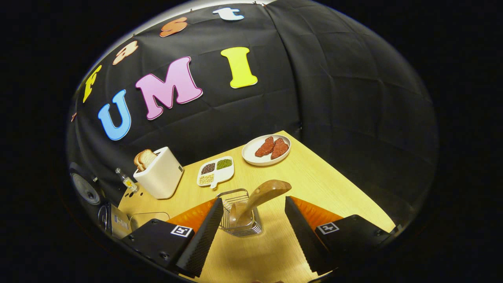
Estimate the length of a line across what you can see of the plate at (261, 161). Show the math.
True size ≈ 20.8 cm
Edges: (242, 156), (291, 144)
Size in the image = √((291 - 242)² + (156 - 144)²) = 50 px
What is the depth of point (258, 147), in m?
0.571
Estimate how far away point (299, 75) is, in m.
0.695
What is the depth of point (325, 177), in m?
0.325
